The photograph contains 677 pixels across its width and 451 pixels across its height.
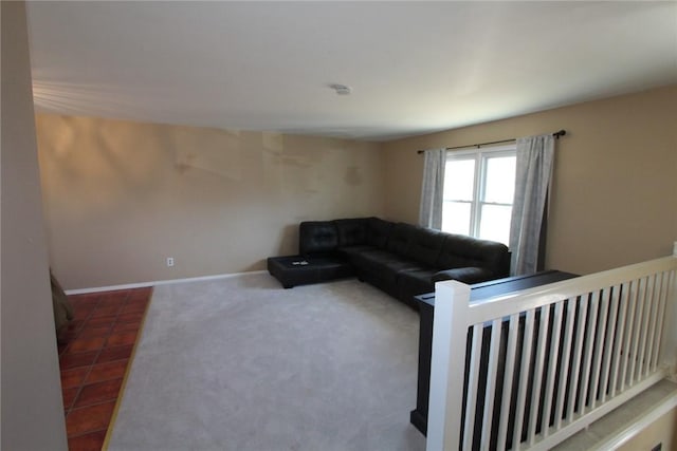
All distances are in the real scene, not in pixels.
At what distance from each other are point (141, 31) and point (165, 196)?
312 cm

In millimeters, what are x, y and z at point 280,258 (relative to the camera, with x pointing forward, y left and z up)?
(4852, 900, -512)

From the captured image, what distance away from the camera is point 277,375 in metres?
2.39

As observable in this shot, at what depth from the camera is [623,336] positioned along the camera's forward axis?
1968 mm

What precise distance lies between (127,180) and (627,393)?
5.37 meters

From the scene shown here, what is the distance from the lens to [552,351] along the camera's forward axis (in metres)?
1.57

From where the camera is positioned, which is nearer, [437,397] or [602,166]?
[437,397]

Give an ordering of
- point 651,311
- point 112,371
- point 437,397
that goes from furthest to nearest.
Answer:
point 112,371
point 651,311
point 437,397

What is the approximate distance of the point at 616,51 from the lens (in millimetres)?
1808

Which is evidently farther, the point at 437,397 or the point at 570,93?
the point at 570,93

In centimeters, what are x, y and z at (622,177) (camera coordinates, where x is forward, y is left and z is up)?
(266, -243, 41)

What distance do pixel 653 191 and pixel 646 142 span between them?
41 cm

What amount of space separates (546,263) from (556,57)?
2.17m

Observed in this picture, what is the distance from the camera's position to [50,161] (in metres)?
3.73

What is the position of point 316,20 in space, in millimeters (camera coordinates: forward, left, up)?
(1505, 105, 993)

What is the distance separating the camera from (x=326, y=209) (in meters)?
5.49

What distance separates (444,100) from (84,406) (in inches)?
143

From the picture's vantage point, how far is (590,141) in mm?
2863

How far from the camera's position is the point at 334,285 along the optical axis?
14.6 feet

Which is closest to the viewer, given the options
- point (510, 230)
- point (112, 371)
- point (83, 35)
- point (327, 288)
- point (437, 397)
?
point (437, 397)

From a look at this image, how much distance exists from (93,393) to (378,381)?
6.57 ft

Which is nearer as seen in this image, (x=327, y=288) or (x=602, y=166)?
(x=602, y=166)

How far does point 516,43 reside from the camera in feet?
5.66
